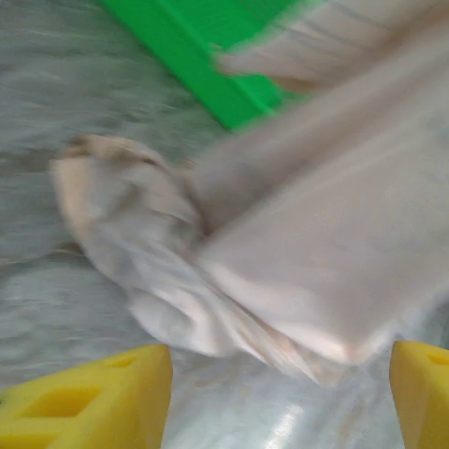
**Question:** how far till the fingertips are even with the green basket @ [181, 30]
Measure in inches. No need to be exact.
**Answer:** 14 in.

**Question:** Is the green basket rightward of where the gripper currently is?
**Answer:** No.

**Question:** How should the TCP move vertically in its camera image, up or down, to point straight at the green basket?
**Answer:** Up.

